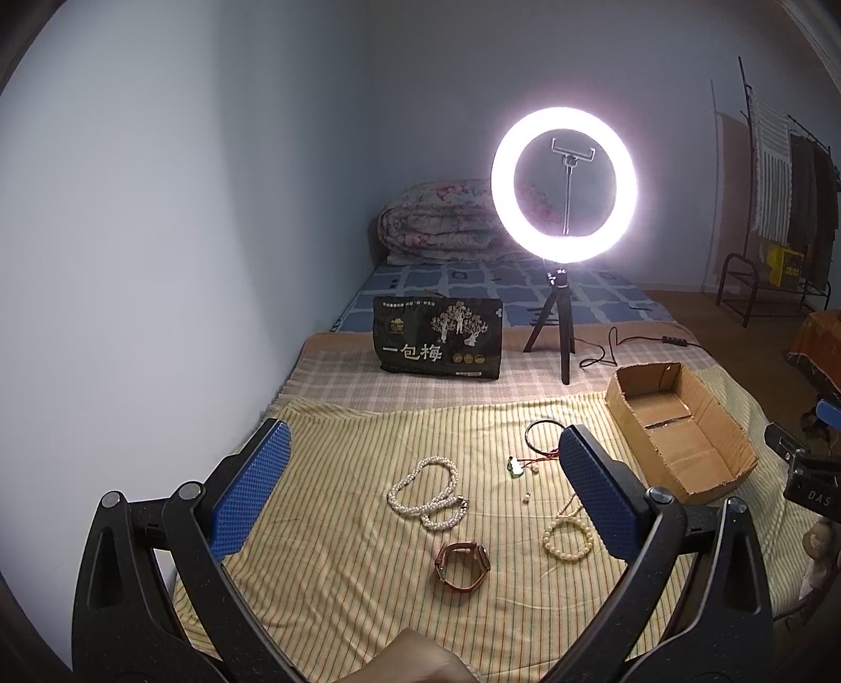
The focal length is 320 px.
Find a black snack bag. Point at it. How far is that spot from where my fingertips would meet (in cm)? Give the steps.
Where the fingertips would meet: at (420, 415), depth ≈ 13.1 cm
Black snack bag: at (439, 339), depth ≈ 58.1 cm
Ahead = object depth - fingertip depth = 58.1 - 13.1 = 45.0 cm
Right of the fingertips ≈ 3.4 cm
Down from the fingertips ≈ -2.0 cm
Total distance = sqrt(ahead^2 + right^2 + down^2) = sqrt(45.0^2 + 3.4^2 + (-2.0)^2) = 45.2 cm
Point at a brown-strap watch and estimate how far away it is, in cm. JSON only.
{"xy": [463, 565], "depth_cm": 28.4}
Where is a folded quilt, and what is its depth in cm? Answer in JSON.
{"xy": [442, 221], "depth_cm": 122.7}
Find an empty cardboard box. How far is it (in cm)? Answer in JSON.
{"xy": [678, 431], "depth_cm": 38.2}
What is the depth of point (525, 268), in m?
1.21
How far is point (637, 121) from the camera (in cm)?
127.3
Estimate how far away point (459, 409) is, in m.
0.52
